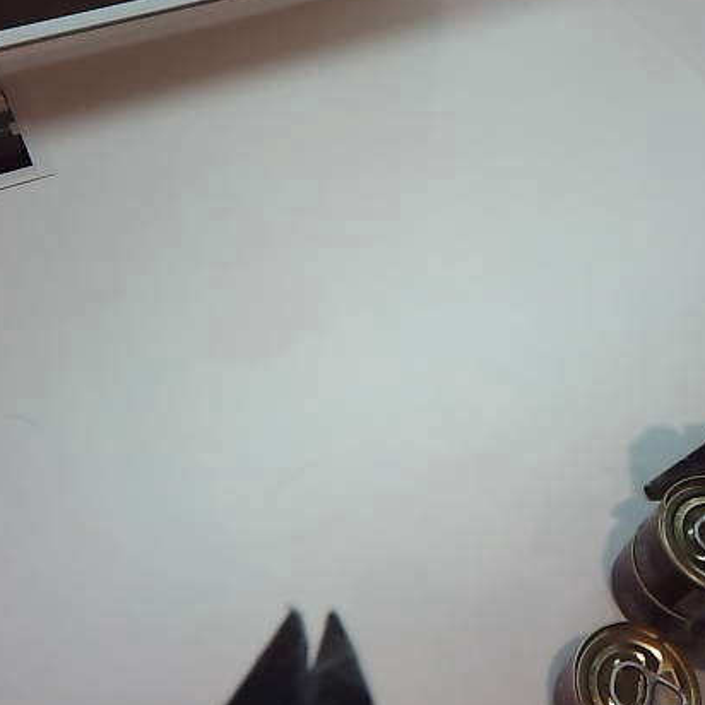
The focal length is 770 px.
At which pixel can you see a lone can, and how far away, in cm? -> <635, 687>, 32.8 cm
